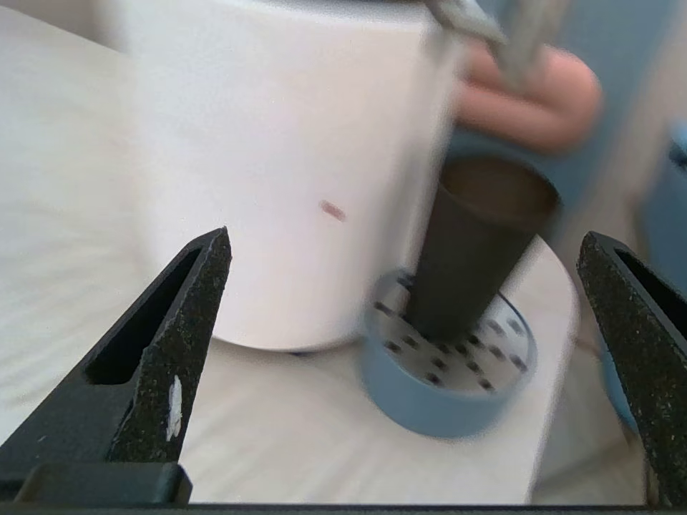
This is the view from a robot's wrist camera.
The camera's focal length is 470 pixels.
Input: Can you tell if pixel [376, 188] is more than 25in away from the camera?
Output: nope
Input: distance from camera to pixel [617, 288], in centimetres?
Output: 10.0cm
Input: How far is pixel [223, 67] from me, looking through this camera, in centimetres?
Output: 23.8cm
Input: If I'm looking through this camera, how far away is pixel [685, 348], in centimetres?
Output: 7.8cm
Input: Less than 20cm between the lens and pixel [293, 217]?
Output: nope
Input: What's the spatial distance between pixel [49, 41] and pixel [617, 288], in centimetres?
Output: 107.1cm
